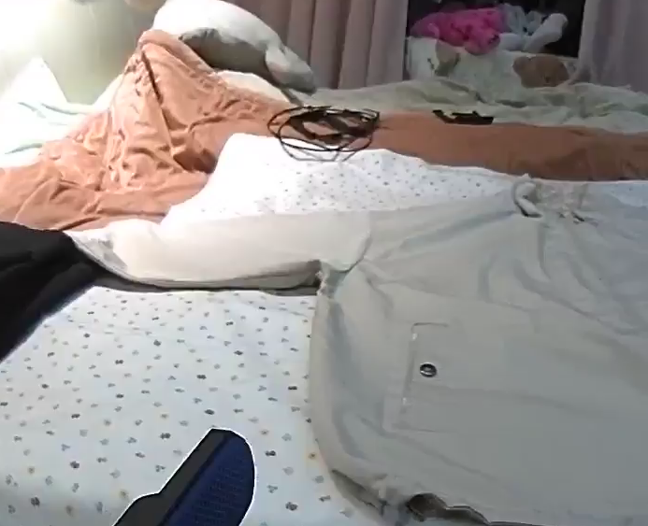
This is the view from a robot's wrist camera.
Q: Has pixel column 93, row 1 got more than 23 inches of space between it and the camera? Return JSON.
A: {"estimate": true}
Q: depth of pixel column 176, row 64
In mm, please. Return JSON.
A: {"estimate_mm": 1168}
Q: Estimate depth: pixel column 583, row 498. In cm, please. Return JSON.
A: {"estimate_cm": 32.7}
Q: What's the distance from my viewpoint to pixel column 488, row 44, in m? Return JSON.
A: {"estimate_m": 1.819}
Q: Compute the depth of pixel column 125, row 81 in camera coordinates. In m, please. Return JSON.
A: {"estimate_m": 1.237}
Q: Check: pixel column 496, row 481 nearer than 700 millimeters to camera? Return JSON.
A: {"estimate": true}
